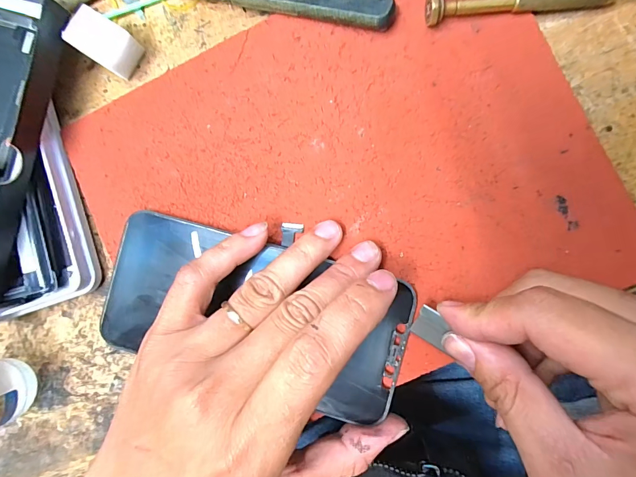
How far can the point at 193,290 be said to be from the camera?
6.11 inches

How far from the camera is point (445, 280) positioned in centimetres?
18.0

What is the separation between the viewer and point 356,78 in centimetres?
18.5

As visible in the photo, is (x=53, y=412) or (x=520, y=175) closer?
(x=520, y=175)

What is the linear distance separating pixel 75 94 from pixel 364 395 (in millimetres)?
231

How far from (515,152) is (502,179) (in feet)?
0.049

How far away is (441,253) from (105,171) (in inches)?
7.36

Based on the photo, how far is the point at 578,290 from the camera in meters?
0.135

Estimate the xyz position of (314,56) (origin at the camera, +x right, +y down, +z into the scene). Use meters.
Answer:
(-0.002, -0.097, 0.187)

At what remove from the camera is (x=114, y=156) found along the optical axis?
19.8cm

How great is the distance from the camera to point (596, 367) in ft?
0.367

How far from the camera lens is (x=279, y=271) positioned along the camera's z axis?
0.163 meters

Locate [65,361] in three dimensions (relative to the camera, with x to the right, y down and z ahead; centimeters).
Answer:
(-14.3, 7.0, 20.6)

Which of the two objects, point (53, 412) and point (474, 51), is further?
point (53, 412)

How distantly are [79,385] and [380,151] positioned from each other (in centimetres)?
21.2

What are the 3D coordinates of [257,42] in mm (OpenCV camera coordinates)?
(-33, -105, 190)

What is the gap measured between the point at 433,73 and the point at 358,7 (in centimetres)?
4.9

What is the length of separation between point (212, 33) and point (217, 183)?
0.280 ft

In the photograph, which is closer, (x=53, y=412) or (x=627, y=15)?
(x=627, y=15)

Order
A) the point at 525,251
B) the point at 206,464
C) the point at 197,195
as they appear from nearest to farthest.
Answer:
the point at 206,464
the point at 525,251
the point at 197,195

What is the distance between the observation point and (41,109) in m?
0.180

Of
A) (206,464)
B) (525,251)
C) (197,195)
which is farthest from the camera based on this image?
(197,195)

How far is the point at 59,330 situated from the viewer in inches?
8.16
